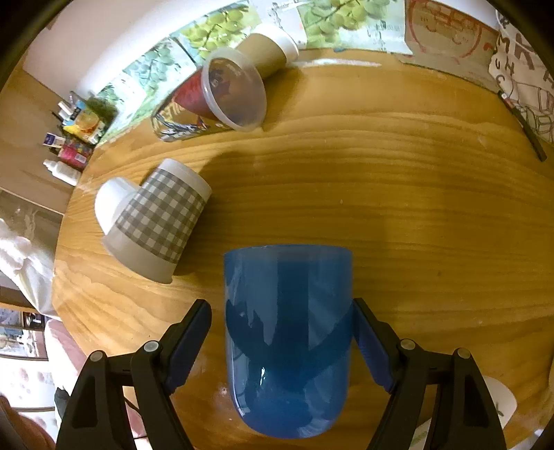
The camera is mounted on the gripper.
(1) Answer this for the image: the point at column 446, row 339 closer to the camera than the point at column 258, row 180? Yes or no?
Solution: yes
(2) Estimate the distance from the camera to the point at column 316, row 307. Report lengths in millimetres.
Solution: 88 mm
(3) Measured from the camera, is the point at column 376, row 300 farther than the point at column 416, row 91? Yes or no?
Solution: no
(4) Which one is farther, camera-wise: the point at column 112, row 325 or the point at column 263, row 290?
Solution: the point at column 112, row 325
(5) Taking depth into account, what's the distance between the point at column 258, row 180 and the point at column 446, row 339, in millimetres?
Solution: 194 mm
